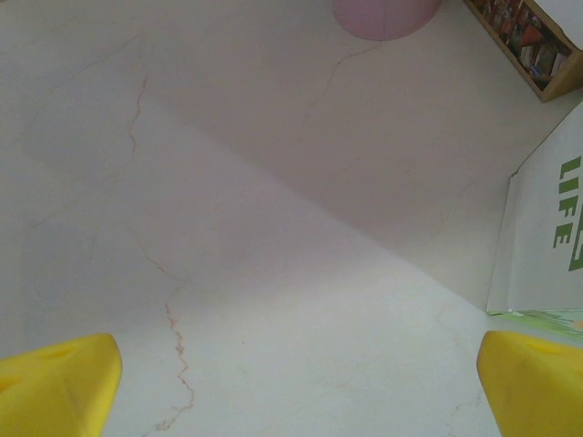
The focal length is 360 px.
- If this image were split down the middle into two tiles, which tile would lack the part of the bag at pixel x=547, y=238, right or left?
- Left.
- Which side border of the image, right or left, has more space between it and the wooden box at pixel x=528, y=50?
- Left.
